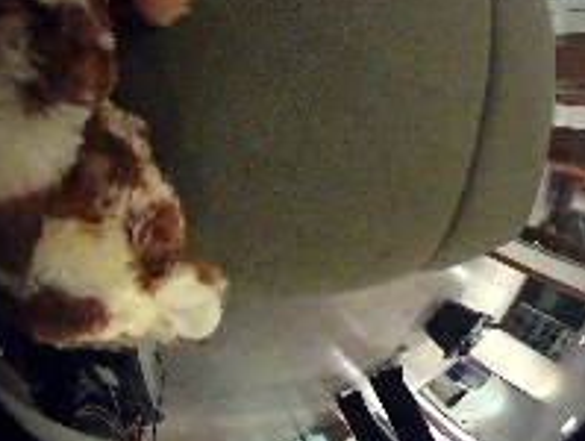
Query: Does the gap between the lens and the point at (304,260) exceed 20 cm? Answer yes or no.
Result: No
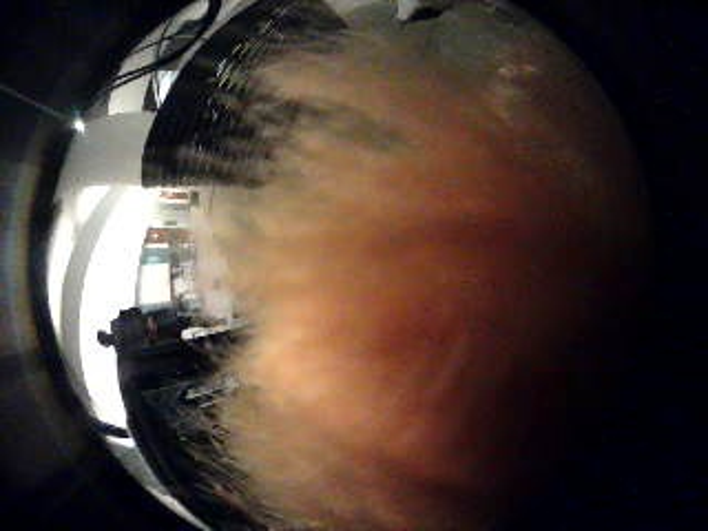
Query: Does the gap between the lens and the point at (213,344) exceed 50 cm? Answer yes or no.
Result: No
